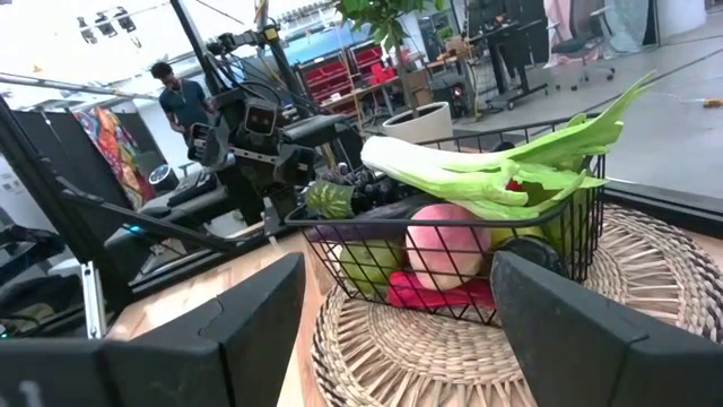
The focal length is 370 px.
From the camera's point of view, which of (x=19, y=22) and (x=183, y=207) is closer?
(x=183, y=207)

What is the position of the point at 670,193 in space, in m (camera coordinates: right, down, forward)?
(0.339, -0.012, 0.400)

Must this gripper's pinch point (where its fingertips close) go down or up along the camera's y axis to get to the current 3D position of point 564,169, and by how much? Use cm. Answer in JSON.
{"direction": "up", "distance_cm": 4.6}

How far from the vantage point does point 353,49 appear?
145.02 inches

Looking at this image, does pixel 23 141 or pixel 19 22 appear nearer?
pixel 23 141

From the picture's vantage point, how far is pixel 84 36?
13.390 ft

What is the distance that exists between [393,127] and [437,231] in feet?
1.448

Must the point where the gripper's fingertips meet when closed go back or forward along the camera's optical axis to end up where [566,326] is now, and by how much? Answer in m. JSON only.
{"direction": "back", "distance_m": 0.038}

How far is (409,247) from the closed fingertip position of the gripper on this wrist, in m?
0.214

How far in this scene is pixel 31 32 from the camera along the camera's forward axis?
3.846m

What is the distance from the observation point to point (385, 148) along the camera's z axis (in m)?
0.410

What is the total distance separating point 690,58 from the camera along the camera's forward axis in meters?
3.457

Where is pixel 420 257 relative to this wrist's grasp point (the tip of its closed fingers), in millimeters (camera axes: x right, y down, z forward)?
(39, 25, 203)

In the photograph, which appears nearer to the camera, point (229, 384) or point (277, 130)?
point (229, 384)

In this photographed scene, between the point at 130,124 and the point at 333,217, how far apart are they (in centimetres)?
417.1

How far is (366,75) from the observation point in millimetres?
3701

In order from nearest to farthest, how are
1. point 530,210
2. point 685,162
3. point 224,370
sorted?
1. point 224,370
2. point 530,210
3. point 685,162

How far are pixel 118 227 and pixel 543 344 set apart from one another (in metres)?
0.855

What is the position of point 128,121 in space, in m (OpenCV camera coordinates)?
(-2.403, -0.857, 3.750)

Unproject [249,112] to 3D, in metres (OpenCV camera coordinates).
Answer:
(-0.172, -0.141, 0.560)

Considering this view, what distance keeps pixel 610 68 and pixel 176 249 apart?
488.1cm

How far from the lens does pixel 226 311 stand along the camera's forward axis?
0.069m

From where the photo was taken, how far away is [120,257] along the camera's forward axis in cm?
75.9

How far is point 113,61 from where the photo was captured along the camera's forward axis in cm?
422.7

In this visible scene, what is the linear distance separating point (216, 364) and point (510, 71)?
4573 mm

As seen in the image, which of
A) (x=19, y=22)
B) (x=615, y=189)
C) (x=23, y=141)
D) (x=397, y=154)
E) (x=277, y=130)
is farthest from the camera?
(x=19, y=22)

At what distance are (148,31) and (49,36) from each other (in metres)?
0.967
